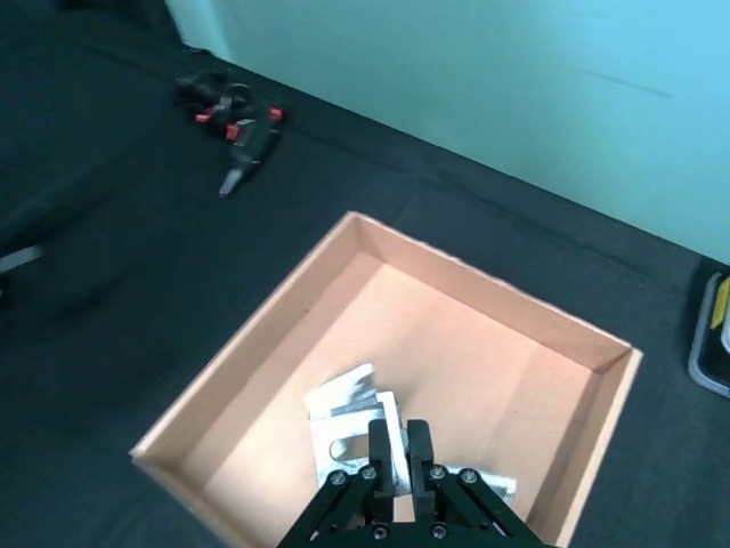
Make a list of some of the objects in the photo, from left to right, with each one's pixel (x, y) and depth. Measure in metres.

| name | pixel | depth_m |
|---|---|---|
| black red clamp | [227, 107] | 0.400 |
| cardboard box | [507, 381] | 0.285 |

